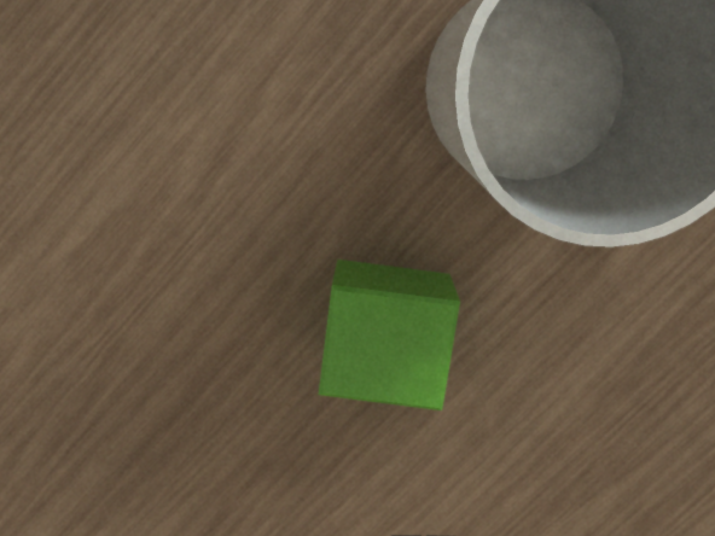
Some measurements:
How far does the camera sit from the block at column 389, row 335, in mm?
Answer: 258 millimeters.
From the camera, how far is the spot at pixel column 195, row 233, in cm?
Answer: 29.2 centimeters.
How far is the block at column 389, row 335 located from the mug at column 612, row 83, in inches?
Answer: 4.8 inches.
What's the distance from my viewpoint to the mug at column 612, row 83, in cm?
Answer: 27.0 centimeters.
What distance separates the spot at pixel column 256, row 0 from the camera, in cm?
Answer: 27.0 centimeters.
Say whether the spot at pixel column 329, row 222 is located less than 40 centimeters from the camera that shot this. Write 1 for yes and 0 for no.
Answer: 1
